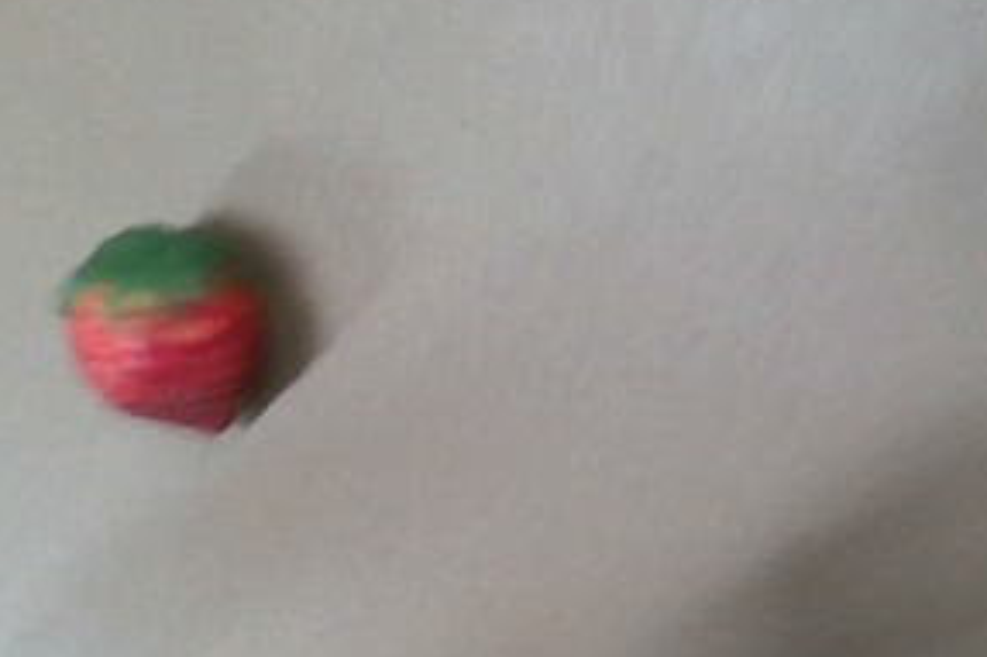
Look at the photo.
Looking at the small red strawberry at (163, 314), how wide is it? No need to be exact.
I'd estimate 4 cm.
